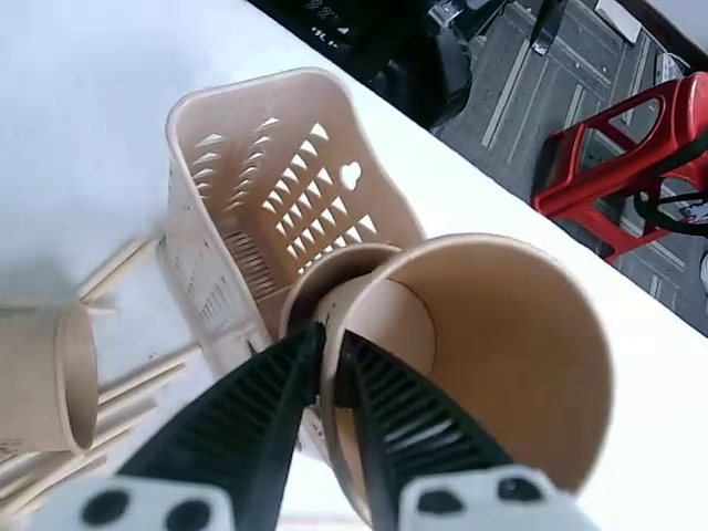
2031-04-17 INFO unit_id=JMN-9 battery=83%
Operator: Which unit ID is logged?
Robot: JMN-9
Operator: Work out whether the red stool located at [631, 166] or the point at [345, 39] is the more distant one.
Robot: the red stool located at [631, 166]
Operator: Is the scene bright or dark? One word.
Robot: Bright
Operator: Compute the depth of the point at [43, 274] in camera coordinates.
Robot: 28.9 cm
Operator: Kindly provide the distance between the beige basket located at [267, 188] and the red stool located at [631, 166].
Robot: 99.2 cm
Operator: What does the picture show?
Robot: A black-fingered gripper holds the rim of a beige cup above a white table with a perforated basket, another cup lying on its side and some thin sticks, while a red stool stands on the floor beyond.
